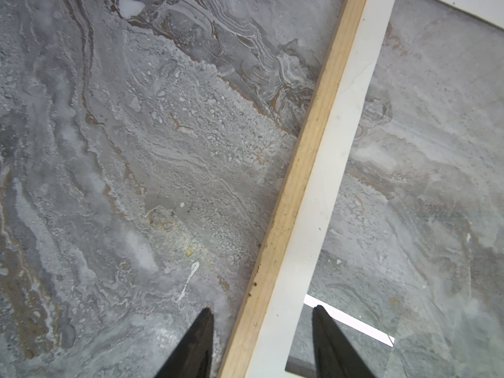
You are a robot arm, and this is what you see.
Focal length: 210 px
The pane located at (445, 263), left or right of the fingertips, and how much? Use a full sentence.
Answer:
Centering the tool tip on the pane located at (445, 263) calls for a sideways translation of 149 millimeters to the right.
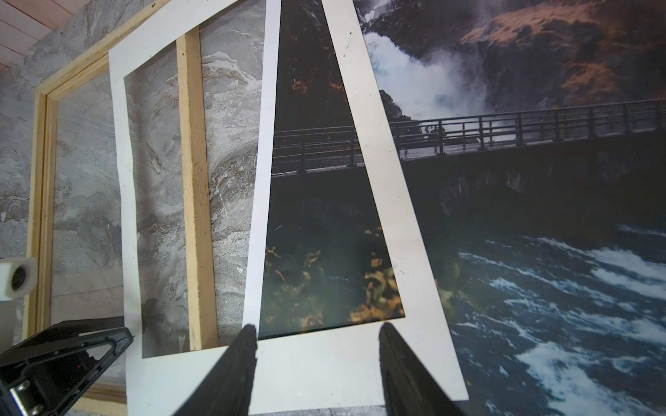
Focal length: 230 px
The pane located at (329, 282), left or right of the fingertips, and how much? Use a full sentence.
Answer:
Centering the tool tip on the pane located at (329, 282) calls for a sideways translation of 12 millimeters to the right.
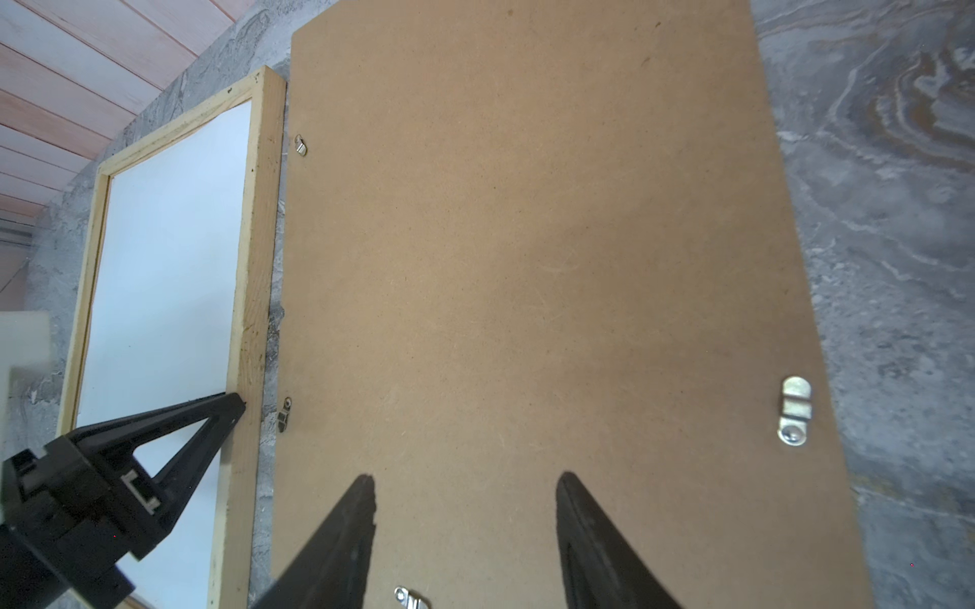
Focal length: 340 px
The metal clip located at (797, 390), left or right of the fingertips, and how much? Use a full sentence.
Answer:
Centering the tool tip on the metal clip located at (797, 390) calls for a sideways translation of 126 millimeters to the right.
